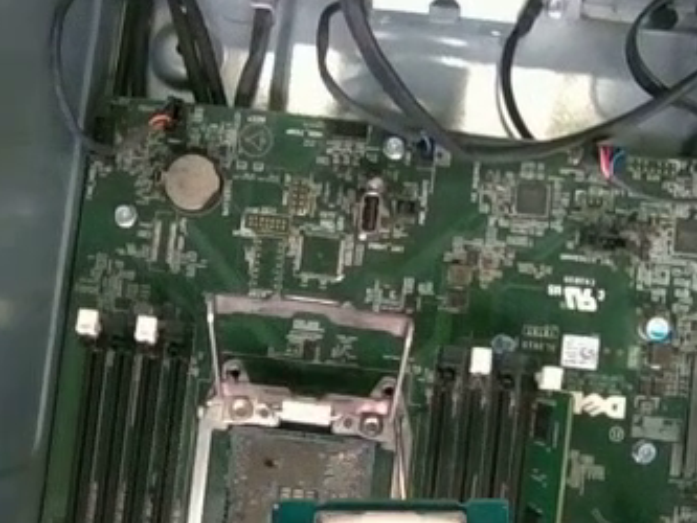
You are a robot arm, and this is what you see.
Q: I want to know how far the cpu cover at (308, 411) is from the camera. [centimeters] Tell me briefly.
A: Approximately 28.9 cm.
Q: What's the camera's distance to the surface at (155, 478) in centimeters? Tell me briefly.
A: Somewhere near 29.1 cm.
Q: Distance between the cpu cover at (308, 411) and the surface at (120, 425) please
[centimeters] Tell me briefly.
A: Straight line: 6.8 cm.
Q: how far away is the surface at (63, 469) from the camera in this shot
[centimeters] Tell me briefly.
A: Close to 29.4 cm.
